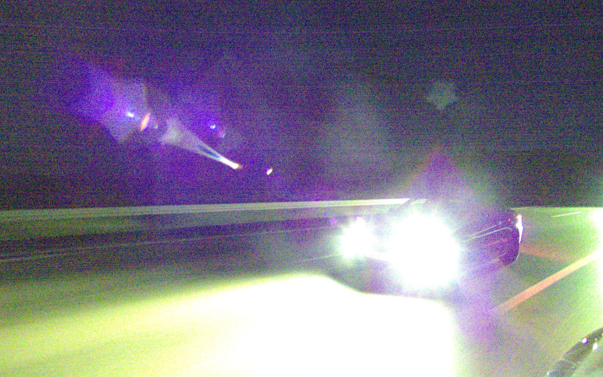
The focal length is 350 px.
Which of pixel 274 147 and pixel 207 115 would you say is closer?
pixel 207 115

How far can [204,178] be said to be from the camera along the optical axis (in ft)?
59.4

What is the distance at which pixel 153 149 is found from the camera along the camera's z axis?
20.0m

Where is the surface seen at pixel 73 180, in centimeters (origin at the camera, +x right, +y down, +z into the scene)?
(-1132, -38, 1712)

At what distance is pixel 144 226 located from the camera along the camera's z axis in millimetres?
12878

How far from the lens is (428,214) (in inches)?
265

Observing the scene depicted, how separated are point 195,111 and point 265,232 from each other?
951cm

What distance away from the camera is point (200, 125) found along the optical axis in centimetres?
1707

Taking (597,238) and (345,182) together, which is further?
(345,182)

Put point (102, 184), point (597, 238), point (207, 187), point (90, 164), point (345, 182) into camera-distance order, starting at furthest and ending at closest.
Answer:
point (345, 182)
point (207, 187)
point (90, 164)
point (102, 184)
point (597, 238)

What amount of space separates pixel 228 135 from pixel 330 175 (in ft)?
23.7

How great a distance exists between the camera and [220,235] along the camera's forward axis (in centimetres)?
1081

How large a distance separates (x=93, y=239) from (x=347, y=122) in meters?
17.0

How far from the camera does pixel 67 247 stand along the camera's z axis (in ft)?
27.8

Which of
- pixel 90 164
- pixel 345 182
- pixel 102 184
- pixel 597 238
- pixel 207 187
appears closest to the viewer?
pixel 597 238

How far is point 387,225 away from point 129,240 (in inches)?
282

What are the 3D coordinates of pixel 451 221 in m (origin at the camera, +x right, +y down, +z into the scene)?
(2.53, 0.53, 6.10)

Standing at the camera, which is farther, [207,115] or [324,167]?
[324,167]

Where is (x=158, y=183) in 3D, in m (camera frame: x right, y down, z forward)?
(-6.91, -0.25, 16.80)

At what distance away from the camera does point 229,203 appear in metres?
17.9

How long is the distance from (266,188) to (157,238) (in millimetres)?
9783

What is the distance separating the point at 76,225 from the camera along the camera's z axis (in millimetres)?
11362

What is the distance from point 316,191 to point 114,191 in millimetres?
11100
